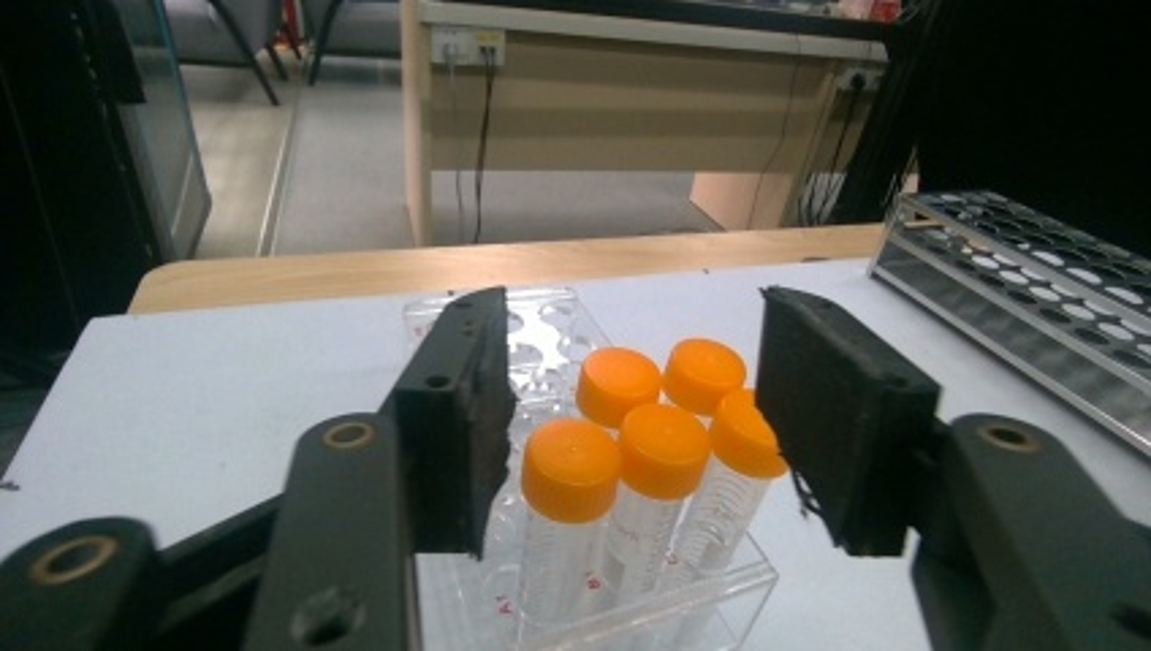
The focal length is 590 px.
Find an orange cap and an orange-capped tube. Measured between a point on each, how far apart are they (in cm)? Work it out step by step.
Orange cap: pixel (568, 481), depth ≈ 11.9 cm
Orange-capped tube: pixel (617, 386), depth ≈ 14.4 cm
Offset across the image ≈ 2.0 cm
Depth offset = 14.4 - 11.9 = 2.5 cm
Straight-line distance = sqrt(offset across the image^2 + depth offset^2) = sqrt(2.0^2 + 2.5^2) = 3.2 cm
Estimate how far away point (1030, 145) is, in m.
1.141
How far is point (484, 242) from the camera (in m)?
1.951
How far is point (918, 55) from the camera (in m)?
1.303
